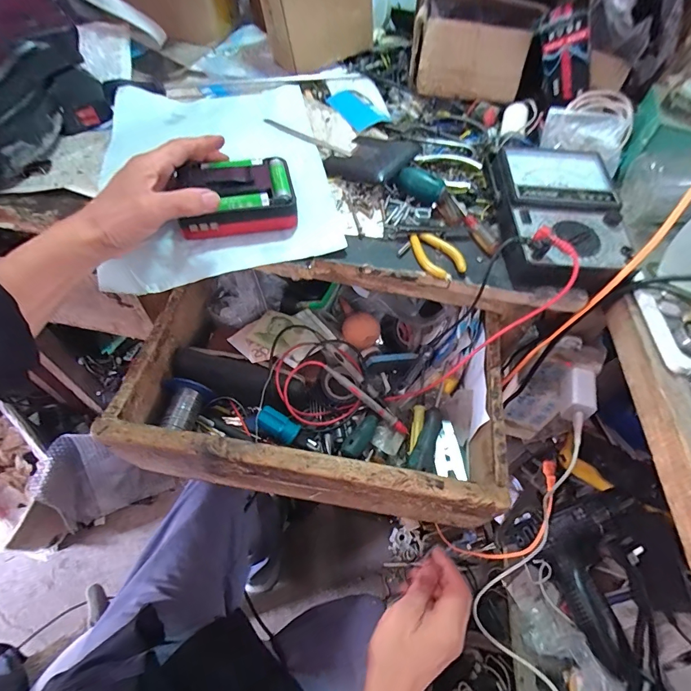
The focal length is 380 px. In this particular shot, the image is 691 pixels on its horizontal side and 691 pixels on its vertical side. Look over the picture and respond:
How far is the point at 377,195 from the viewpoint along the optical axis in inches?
17.62

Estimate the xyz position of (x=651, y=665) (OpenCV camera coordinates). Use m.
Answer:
(0.360, 0.376, 0.451)

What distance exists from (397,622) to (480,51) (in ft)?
2.237

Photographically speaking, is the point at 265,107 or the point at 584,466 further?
the point at 584,466

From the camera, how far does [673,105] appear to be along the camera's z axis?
421 millimetres

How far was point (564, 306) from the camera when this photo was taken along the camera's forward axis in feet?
1.267

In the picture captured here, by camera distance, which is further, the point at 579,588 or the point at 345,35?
the point at 345,35

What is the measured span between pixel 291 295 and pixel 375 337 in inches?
5.18

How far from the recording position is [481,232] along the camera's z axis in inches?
16.05

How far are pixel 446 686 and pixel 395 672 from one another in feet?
1.547

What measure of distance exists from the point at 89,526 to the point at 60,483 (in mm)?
134

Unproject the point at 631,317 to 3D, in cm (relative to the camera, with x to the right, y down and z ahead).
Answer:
(26.7, -2.7, 35.8)

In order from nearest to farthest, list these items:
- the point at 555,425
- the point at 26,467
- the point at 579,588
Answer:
1. the point at 579,588
2. the point at 555,425
3. the point at 26,467

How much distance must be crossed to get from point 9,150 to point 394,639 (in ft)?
2.022

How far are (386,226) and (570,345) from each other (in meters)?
0.270

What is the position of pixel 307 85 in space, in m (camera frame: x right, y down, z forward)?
(-0.058, -0.394, 0.580)

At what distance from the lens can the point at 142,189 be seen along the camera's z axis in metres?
0.333

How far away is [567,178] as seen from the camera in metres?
0.403

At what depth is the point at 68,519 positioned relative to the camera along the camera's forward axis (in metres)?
0.874

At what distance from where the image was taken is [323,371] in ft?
1.595

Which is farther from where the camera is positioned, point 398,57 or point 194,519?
point 398,57

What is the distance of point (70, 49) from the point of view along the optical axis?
0.419 m

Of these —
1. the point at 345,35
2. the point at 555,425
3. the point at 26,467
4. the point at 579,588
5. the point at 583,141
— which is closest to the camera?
the point at 583,141
